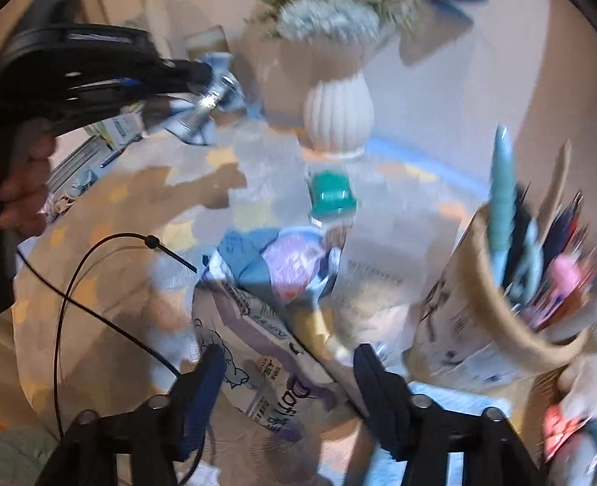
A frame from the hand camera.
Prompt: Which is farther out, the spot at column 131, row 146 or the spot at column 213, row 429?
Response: The spot at column 131, row 146

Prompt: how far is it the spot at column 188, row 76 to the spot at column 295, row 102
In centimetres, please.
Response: 32.1 centimetres

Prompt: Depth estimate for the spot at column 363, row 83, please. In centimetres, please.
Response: 27.7 centimetres

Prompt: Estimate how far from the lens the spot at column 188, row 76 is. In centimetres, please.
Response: 14.8 centimetres

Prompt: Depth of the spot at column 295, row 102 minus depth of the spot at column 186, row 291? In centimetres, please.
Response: 18.9 centimetres

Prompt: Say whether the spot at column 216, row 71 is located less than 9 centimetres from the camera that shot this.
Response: No

